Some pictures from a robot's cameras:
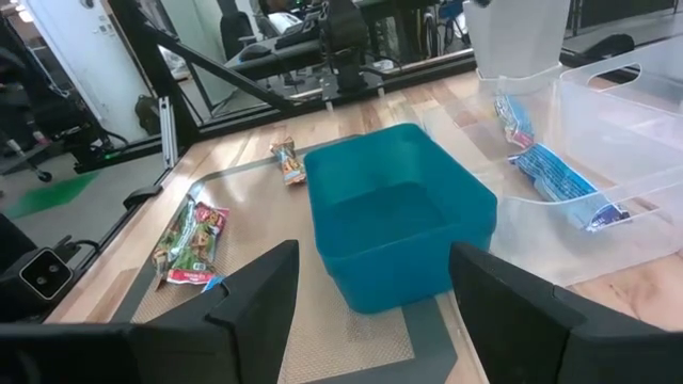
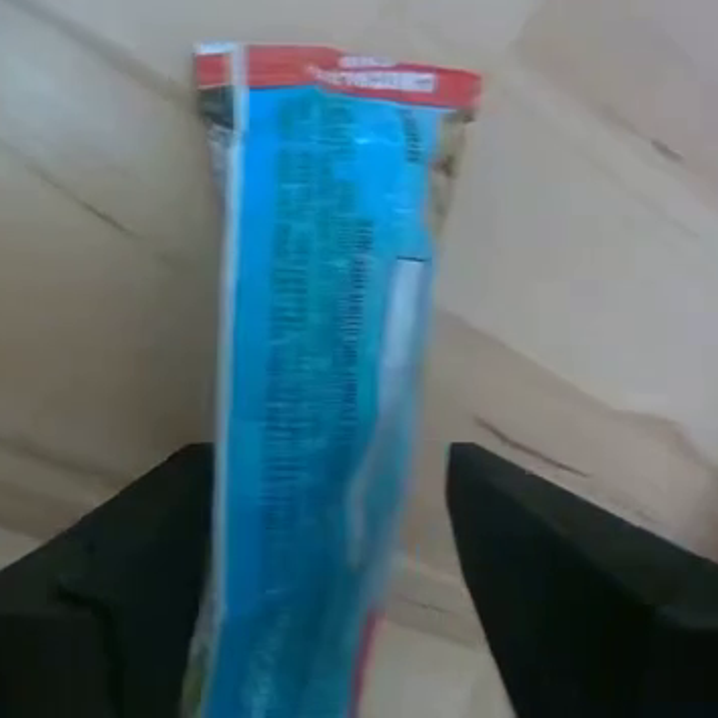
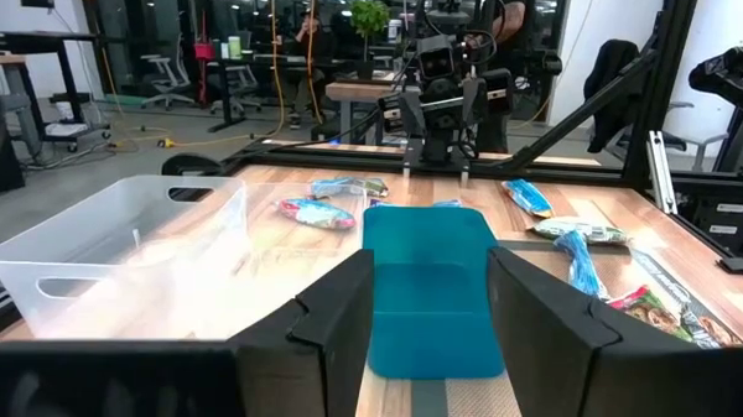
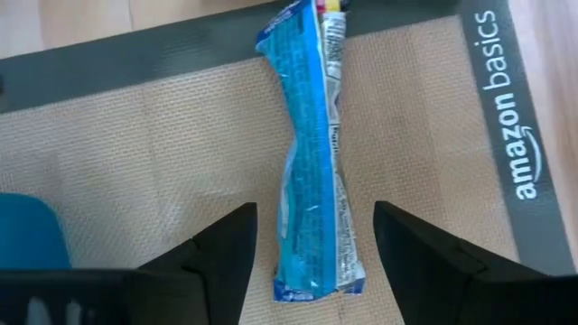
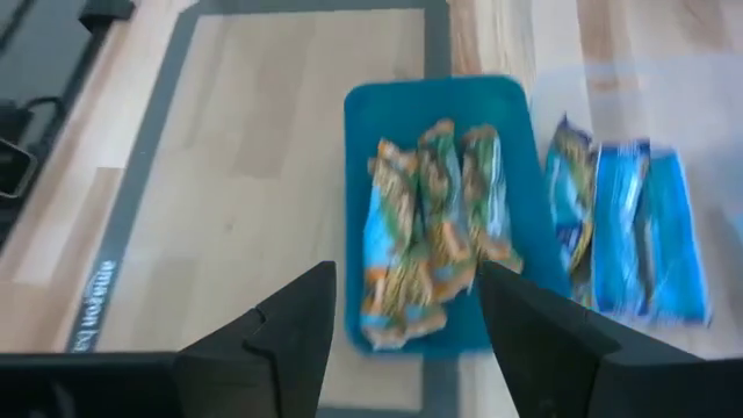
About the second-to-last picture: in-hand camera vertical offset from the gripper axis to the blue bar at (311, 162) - up by 2 centimeters
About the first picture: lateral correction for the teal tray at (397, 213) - right
